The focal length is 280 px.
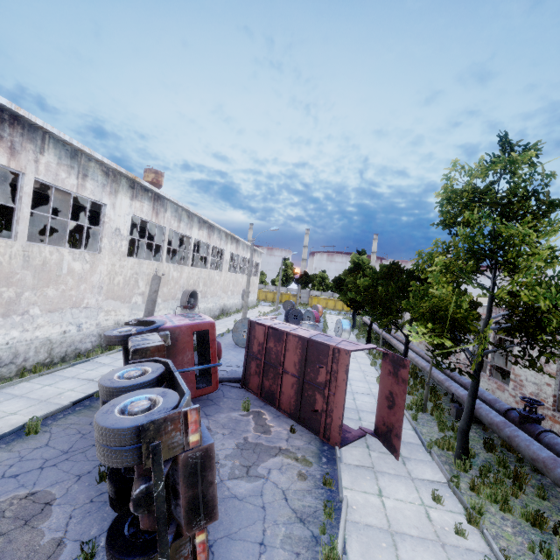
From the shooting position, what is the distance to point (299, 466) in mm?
7730

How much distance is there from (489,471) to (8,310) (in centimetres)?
1747

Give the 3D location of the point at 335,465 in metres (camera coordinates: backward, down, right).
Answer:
(-7.95, 5.28, 1.58)

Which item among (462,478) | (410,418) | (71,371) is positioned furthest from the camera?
(71,371)

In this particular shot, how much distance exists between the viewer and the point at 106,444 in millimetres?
4098

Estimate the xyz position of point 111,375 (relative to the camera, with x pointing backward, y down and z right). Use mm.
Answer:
(-5922, 2026, -3562)

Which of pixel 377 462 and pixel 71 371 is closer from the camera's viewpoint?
pixel 377 462

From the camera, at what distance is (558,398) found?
1112 centimetres

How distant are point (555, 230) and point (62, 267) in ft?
57.9

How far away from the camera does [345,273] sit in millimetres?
37156

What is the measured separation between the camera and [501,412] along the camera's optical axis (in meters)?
10.6

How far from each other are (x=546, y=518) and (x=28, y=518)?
11262 mm

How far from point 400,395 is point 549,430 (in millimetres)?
4875

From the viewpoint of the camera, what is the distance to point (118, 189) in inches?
609

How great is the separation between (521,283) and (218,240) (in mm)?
26629

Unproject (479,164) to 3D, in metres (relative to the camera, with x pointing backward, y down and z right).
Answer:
(-8.14, -3.35, 5.79)

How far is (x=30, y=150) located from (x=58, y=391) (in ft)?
30.4

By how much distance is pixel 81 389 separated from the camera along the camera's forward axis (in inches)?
425

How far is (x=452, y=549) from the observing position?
5715 mm

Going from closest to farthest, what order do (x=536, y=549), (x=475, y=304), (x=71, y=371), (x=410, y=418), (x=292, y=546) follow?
(x=292, y=546) → (x=536, y=549) → (x=410, y=418) → (x=71, y=371) → (x=475, y=304)

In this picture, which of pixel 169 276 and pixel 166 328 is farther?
pixel 169 276

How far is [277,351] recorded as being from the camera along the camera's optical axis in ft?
36.7

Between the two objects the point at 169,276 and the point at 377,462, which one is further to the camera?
the point at 169,276
